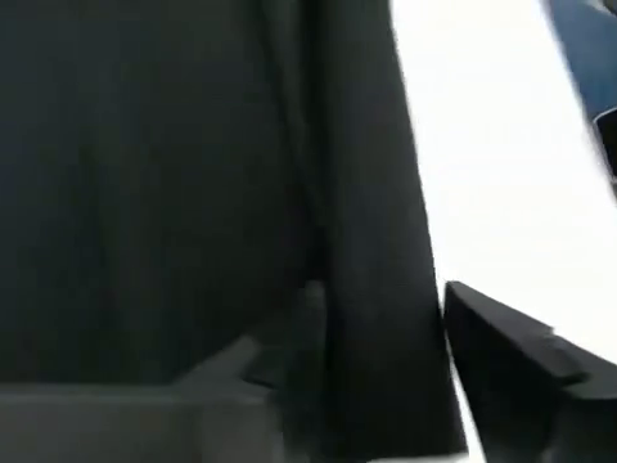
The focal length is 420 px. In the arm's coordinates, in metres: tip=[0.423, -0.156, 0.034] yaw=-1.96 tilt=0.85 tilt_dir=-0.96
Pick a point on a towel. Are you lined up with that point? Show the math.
Towel: at (372, 257)
Spot straight below the gripper: (387, 307)
Error right in the picture ≈ -0.010 m
Error up in the picture ≈ 0.010 m
Picture right, in the arm's axes = (cos(yaw), sin(yaw)) = (cos(-1.96), sin(-1.96)) = (-0.379, -0.925)
Picture up, in the arm's axes = (-sin(yaw), cos(yaw)) = (0.925, -0.379)
Move = error right × picture right + error up × picture up = -0.010 × (-0.379, -0.925) + 0.010 × (0.925, -0.379) = (0.013, 0.005) m
New position = tip + move = (0.423, -0.156) + (0.013, 0.005) = (0.436, -0.151) m
Distance to move = √(0.013² + 0.005²) = 0.014 m
Lined up (within 0.02 m)? 0.014 < 0.02, so yes
